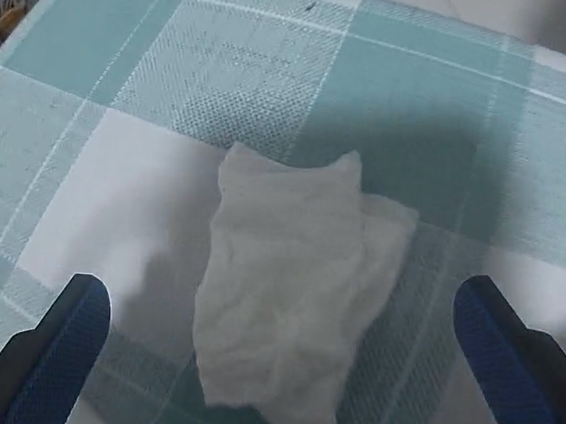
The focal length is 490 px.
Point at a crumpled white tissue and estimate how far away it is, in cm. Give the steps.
Position in the image: (297, 295)
Opposite edges: (209, 251), (379, 315)
Size in pixels = √((379 - 209)² + (315 - 251)²) = 182 px
True size ≈ 5.6 cm
Depth = focal length × true size / size in pixels = 490 × 5.6 / 182 = 15.1 cm
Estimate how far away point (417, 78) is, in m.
0.173
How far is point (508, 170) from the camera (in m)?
0.152
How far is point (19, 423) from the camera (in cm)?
6.3
